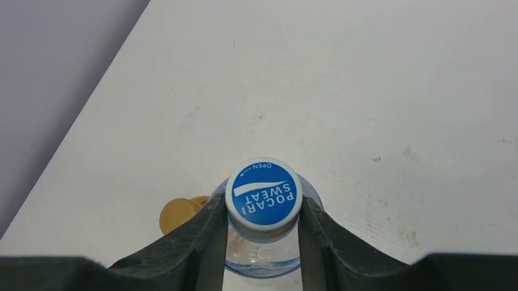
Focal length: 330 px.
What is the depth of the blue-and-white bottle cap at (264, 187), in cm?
13.0
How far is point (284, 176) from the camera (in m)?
0.125
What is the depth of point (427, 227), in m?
0.355
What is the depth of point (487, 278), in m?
0.033
